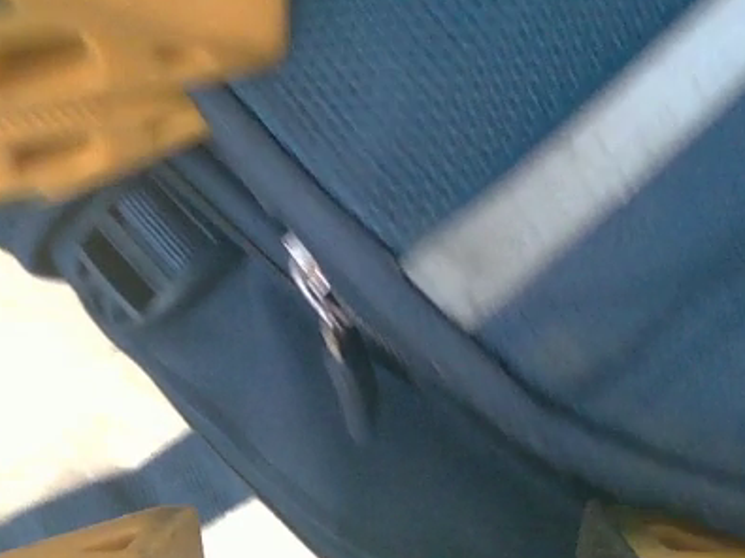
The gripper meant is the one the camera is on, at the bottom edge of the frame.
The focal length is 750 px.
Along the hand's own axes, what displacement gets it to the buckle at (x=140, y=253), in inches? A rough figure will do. Estimate: 2 in left, 1 in up and 2 in forward.
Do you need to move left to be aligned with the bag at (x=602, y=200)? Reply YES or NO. NO
